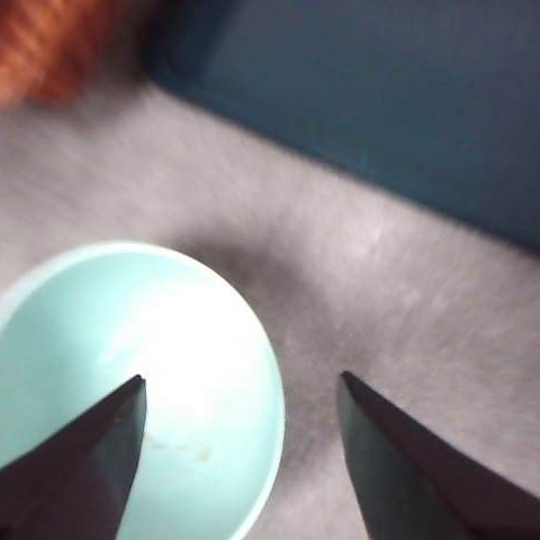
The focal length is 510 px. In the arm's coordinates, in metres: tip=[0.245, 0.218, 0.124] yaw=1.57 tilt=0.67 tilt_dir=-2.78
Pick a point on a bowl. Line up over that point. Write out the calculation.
Bowl: pixel (111, 312)
Spot straight below the gripper: (283, 393)
Offset right in the image ≈ -0.080 m
Offset up in the image ≈ 0.034 m
Image right, in the arm's axes = (cos(yaw), sin(yaw)) = (cos(1.57), sin(1.57)) = (0.001, 1.000)
Image up, in the arm's axes = (-sin(yaw), cos(yaw)) = (-1.000, 0.001)
Move = offset right * image right + offset up * image up = -0.080 * (0.001, 1.000) + 0.034 * (-1.000, 0.001) = (-0.034, -0.080) m
Goal = tip + move = (0.245, 0.218) + (-0.034, -0.080) = (0.211, 0.138) m
Distance to move = sqrt((-0.034)^2 + (-0.080)^2) = 0.087 m
Lined up before moving (within 0.02 m)? 0.087 >= 0.02, so no
